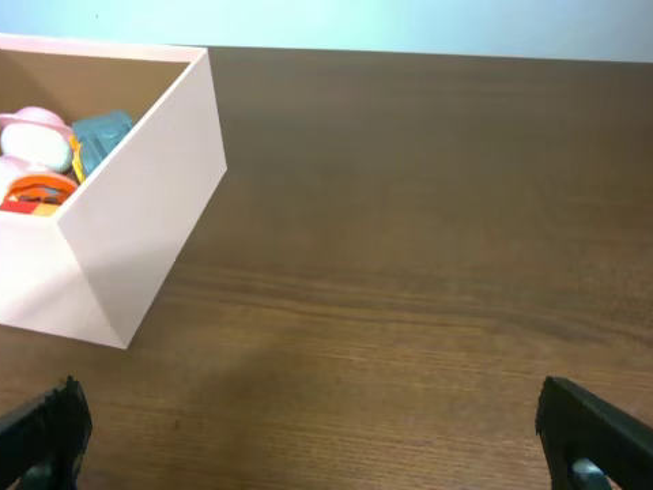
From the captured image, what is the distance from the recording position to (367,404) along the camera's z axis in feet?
0.780

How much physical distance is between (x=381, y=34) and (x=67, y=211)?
488 millimetres

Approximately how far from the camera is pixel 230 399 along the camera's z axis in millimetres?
236

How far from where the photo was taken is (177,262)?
30.6cm

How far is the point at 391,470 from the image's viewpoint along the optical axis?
0.705ft

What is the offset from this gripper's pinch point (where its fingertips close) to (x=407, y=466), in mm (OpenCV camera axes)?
(45, 73, 122)

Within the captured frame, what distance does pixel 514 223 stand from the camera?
0.345 metres

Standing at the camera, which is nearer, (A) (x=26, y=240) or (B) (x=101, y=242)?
(A) (x=26, y=240)

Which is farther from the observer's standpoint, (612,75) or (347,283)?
(612,75)

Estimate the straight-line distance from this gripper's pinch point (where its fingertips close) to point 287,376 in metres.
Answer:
0.158

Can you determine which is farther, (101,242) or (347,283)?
(347,283)

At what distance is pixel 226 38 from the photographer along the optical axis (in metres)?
0.573

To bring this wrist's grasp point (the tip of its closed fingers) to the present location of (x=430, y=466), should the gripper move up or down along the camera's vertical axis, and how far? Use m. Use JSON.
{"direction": "down", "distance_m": 0.073}

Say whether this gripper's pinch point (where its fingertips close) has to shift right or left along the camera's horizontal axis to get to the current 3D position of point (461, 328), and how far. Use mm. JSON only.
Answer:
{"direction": "right", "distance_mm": 88}

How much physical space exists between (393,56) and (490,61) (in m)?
0.119

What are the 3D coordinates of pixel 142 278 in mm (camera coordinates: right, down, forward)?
(-112, 20, 262)

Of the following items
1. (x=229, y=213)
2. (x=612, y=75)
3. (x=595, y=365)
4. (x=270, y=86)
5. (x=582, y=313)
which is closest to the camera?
(x=595, y=365)

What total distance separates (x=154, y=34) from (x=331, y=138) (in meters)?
0.331

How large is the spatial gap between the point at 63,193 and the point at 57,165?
7.7 cm

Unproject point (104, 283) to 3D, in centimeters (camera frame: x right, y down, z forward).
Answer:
(-11.5, 2.0, 22.2)

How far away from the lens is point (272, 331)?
0.268 meters

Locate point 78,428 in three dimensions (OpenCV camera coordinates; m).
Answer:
(-0.052, 0.039, 0.090)

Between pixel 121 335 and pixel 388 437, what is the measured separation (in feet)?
0.518

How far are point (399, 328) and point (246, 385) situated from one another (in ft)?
0.319

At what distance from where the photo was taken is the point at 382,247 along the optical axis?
1.057 ft

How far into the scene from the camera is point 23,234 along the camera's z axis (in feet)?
0.618

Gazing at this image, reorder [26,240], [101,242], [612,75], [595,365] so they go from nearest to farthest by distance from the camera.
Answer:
[26,240], [101,242], [595,365], [612,75]
